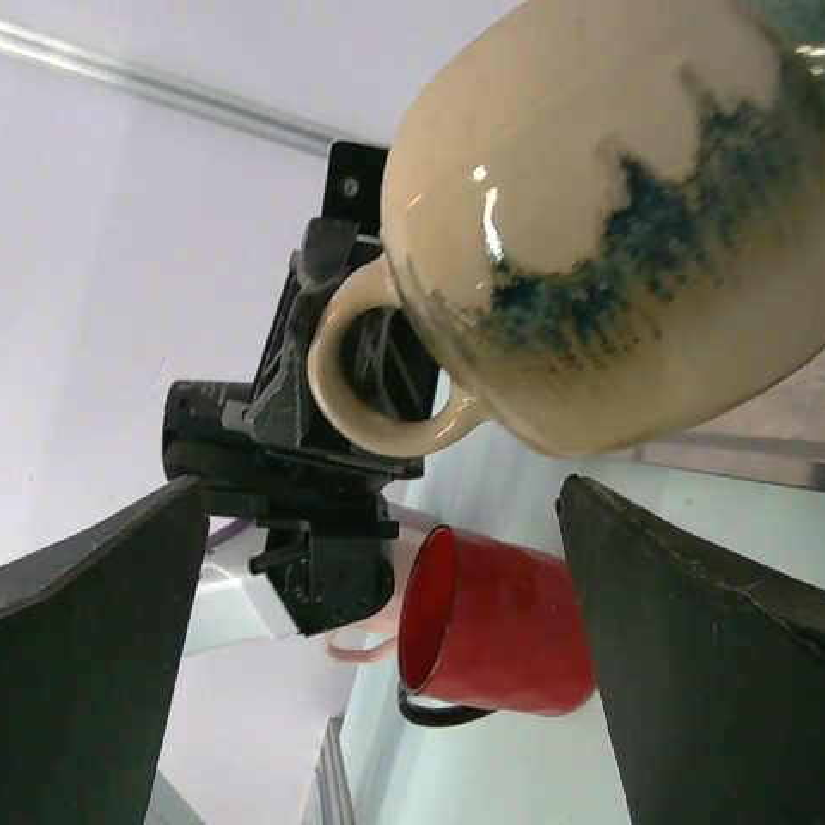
Does a rightward nudge carry the tan mug at pixel (x=617, y=219) away from the centre or toward the centre of the image?

away from the centre

Would the test x > width / 2 evaluate to true for the tan mug at pixel (x=617, y=219)?

yes

Would it be a mistake to say the tan mug at pixel (x=617, y=219) is farther from the camera than the red mug at pixel (x=492, y=635)?

yes

